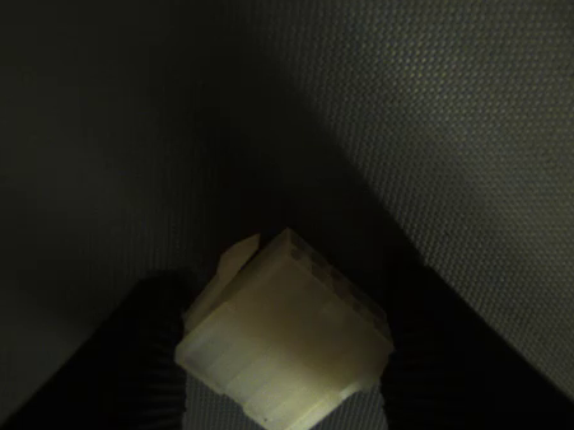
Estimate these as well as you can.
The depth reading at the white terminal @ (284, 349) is 12 centimetres.
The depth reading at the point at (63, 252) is 13 centimetres.
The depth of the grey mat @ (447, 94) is 12 centimetres.
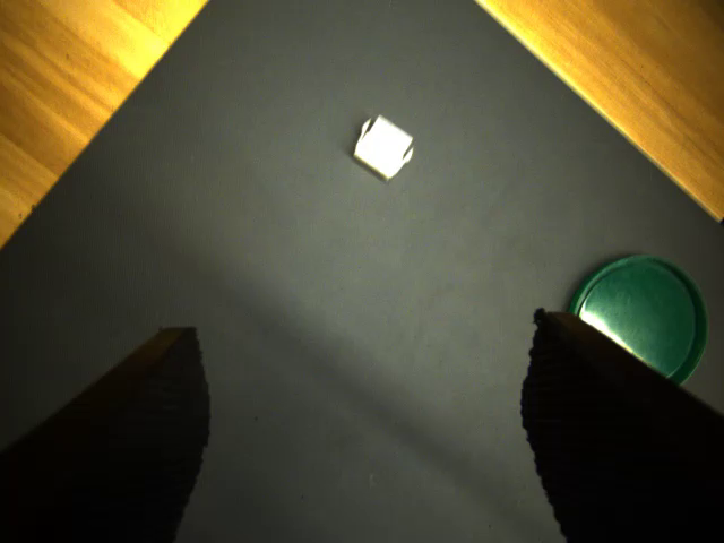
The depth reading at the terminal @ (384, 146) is 30 centimetres.
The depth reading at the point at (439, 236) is 32 centimetres.
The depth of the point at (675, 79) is 35 centimetres.
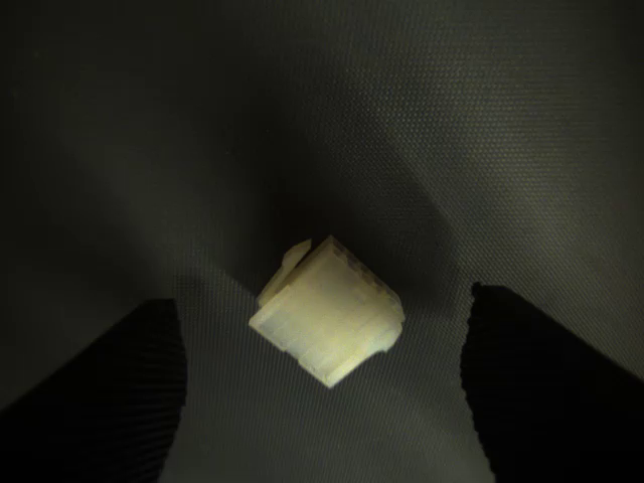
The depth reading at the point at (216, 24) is 12 centimetres.
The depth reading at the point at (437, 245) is 14 centimetres.
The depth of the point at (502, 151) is 13 centimetres.
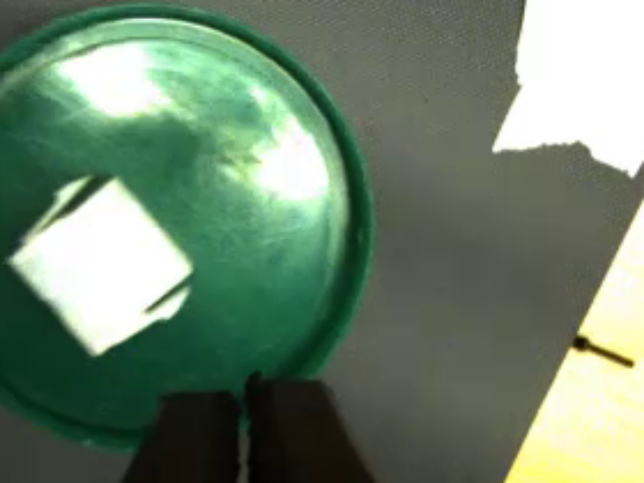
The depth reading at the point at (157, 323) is 21 centimetres.
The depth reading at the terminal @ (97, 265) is 20 centimetres.
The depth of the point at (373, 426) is 22 centimetres.
